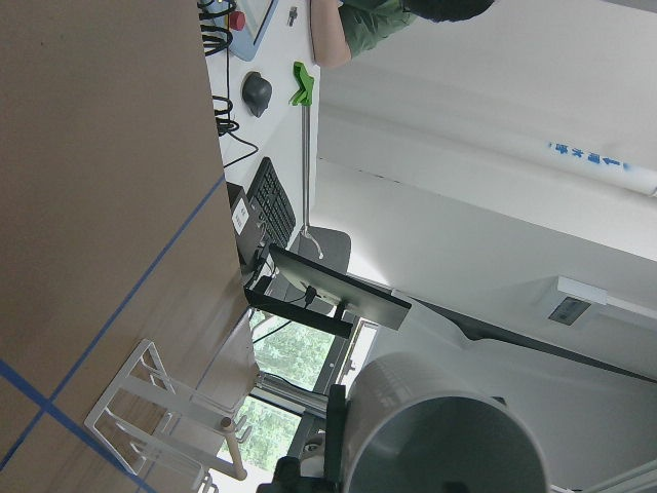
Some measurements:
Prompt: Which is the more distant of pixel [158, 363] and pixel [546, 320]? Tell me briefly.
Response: Pixel [546, 320] is the more distant one.

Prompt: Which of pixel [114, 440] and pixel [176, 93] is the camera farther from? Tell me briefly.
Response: It would be pixel [114, 440].

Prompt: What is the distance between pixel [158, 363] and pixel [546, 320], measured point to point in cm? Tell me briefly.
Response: Close to 250.6cm.

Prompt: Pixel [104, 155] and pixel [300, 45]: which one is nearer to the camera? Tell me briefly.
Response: Looks like pixel [104, 155].

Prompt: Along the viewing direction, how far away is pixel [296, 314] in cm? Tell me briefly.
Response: Estimated at 120.6cm.

